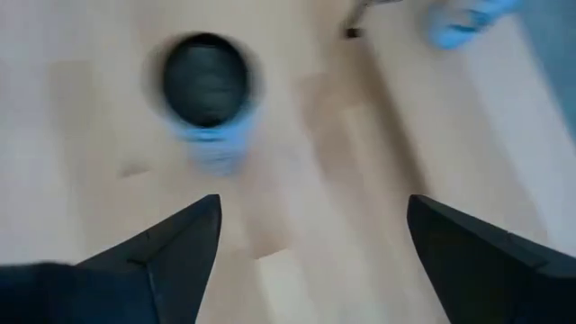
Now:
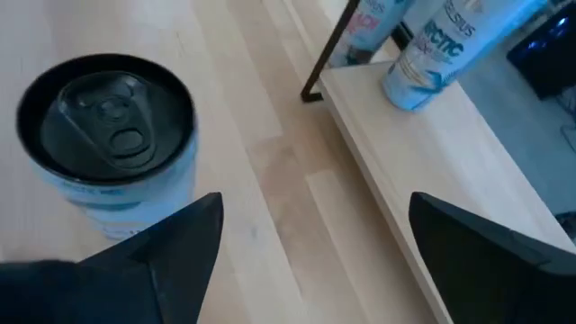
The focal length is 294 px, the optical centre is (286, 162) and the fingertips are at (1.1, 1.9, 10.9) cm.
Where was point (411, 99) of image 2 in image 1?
[452, 38]
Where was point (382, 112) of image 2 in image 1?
[421, 51]
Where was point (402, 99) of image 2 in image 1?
[443, 37]
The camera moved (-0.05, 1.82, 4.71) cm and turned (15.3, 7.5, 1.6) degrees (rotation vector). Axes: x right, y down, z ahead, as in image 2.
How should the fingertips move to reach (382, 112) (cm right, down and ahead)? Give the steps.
Same point in image 1: (421, 51)
Lens distortion: small, but the shift is too small to rely on once the turn is undone
Depth ~ 31.3 cm
Right of the camera = (x - centre x) * depth / focal length = (382 - 286) * 31.3 / 294 = 10.2 cm
Down from the camera = (y - centre y) * depth / focal length = (112 - 162) * 31.3 / 294 = -5.3 cm
Offset = (right, down, depth) - fingertips = (10.2, -5.3, 31.3) - (1.1, 1.9, 10.9) = (9.1, -7.2, 20.4) cm
Is that point where the fingertips would close? no
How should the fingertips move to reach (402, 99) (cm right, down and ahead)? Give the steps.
Same point in image 1: (443, 37)
Lens distortion: small
With the camera's turn undone = (443, 37) rotated by (-15.3, -7.5, -1.6) degrees = (385, 123)
Shift in y = 123 - 99 = 24 px
Pixels from centre = 123 - 162 = -39 px
Depth = (focal length * move down - pixels from centre * move ahead) / shift = (294 * 1.82 - (-39) * 4.71) / 24 = (535.08 - (-183.69)) / 24 = 718.77 / 24 = 29.9 cm
Right of the camera = (x - centre x) * depth / focal length = (402 - 286) * 29.9 / 294 = 11.8 cm
Down from the camera = (y - centre y) * depth / focal length = (99 - 162) * 29.9 / 294 = -6.4 cm
Offset = (right, down, depth) - fingertips = (11.8, -6.4, 29.9) - (1.1, 1.9, 10.9) = (10.7, -8.3, 19.0) cm
Is that point where the fingertips would close? no
